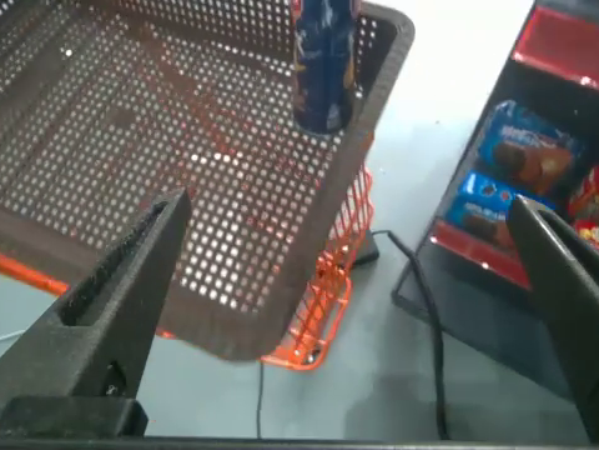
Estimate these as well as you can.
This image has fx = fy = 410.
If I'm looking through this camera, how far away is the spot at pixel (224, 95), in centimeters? about 45.7 cm
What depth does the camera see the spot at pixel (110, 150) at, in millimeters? about 441 mm
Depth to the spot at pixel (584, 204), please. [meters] about 0.598 m
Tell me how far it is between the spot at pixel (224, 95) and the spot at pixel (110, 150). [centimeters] about 13.4 cm
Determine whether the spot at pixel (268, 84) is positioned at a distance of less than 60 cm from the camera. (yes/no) yes
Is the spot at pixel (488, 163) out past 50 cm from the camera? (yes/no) yes
